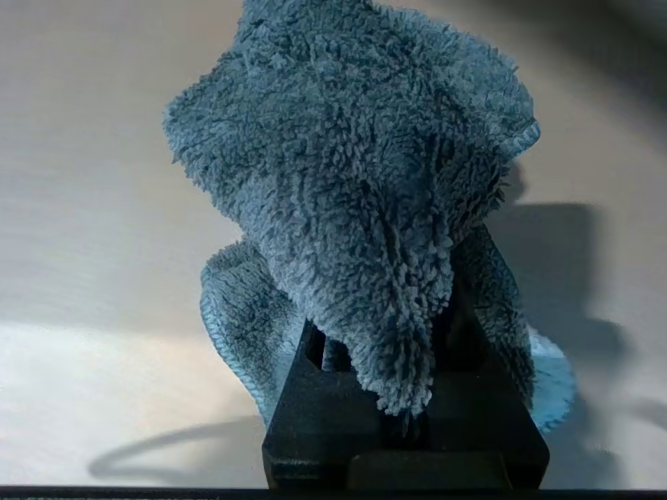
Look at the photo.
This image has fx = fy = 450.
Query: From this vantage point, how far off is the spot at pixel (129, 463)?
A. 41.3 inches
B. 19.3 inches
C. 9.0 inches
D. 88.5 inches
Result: C
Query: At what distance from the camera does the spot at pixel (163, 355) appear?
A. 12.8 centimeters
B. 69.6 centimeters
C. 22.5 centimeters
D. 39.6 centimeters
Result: C
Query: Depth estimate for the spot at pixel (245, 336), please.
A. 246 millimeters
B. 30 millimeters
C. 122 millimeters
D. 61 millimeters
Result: C
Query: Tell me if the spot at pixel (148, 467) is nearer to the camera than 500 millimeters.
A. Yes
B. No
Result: A
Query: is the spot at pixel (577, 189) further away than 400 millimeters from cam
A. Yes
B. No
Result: B
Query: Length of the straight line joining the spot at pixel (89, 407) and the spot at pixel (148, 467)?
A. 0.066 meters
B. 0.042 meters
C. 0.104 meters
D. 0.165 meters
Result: B
